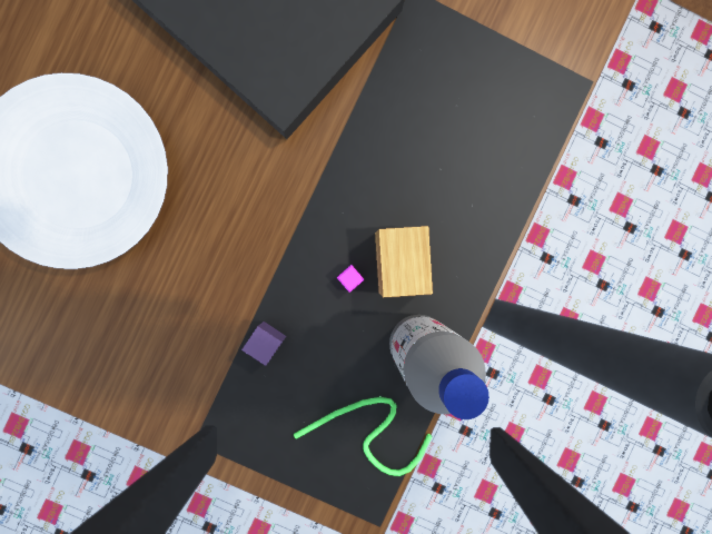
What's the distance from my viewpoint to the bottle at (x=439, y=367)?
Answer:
around 25.9 cm
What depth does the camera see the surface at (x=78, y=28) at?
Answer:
around 37.3 cm
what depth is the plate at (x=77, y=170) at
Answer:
around 37.2 cm
